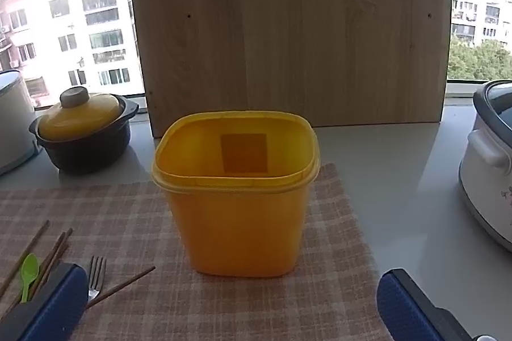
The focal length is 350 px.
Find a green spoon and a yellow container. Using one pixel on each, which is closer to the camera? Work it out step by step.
Green spoon: pixel (29, 265), depth ≈ 36.1 cm
Yellow container: pixel (234, 227), depth ≈ 30.0 cm
Comparison: 30.0 < 36.1
Answer: yellow container
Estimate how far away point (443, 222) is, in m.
0.39
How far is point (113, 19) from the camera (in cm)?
61.9
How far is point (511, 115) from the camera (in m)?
0.37
